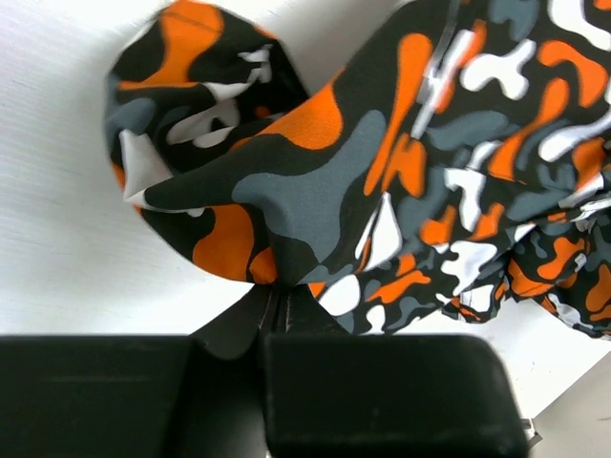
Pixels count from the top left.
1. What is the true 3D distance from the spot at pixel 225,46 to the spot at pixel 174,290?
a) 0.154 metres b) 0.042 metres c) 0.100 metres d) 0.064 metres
a
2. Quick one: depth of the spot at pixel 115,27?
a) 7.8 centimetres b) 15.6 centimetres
b
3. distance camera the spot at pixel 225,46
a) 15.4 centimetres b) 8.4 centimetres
a
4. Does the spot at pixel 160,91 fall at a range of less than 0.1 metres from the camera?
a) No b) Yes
a
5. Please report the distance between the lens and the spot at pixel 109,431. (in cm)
2.9 centimetres.
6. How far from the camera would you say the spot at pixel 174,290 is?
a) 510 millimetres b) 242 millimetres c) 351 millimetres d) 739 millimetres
b
